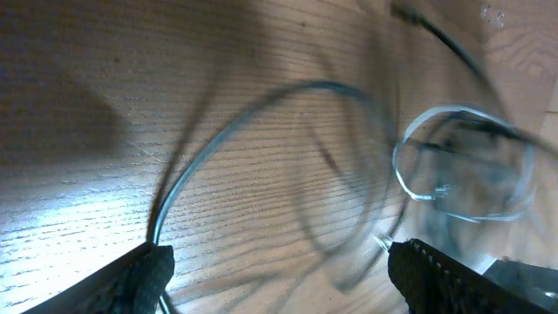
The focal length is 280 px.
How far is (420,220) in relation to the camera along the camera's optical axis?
34.6 cm

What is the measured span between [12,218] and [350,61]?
0.195 m

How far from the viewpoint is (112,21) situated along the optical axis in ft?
0.349

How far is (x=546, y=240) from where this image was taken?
707mm

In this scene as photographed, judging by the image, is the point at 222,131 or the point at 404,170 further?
the point at 404,170

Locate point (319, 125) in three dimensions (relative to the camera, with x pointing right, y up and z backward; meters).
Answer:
(0.026, 0.022, -0.192)

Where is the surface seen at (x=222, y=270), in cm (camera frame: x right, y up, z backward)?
(-3.5, -6.8, -17.0)

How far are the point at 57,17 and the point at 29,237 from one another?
0.082 meters

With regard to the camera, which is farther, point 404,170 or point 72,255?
point 404,170

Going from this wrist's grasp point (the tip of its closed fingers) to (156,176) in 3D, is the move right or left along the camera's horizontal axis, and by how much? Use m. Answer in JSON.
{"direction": "left", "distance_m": 0.057}

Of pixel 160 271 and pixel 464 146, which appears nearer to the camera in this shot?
pixel 160 271

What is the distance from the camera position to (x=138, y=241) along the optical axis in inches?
5.25

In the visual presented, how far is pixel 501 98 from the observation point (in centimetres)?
43.5

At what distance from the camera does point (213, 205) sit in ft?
0.507

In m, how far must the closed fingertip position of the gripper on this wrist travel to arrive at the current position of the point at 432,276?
0.046

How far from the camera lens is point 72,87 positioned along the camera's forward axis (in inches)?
4.08

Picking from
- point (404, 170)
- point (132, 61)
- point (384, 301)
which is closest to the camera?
point (132, 61)

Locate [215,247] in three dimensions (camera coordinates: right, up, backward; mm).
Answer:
(-38, -52, -162)

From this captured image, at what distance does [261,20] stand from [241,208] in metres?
0.104

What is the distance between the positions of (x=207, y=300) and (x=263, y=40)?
152 millimetres

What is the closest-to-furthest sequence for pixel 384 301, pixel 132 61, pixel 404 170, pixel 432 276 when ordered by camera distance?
pixel 432 276 → pixel 132 61 → pixel 404 170 → pixel 384 301

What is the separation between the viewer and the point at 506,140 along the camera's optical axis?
0.515 m

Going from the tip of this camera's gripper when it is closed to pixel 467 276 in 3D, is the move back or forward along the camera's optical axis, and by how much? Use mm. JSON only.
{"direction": "back", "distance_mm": 31}

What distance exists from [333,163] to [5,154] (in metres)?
0.177

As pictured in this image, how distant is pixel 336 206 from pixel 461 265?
0.158 metres

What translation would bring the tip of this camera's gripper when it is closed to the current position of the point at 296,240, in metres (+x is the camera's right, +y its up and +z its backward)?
(0.012, -0.026, -0.111)

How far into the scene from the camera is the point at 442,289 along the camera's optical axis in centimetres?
6.8
